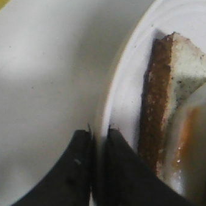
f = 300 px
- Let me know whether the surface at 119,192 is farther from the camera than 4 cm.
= Yes
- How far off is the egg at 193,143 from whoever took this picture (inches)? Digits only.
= 5.6
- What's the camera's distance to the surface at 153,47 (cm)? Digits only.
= 16.0
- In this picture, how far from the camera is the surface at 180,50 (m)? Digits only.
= 0.148
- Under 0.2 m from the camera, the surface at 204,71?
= Yes
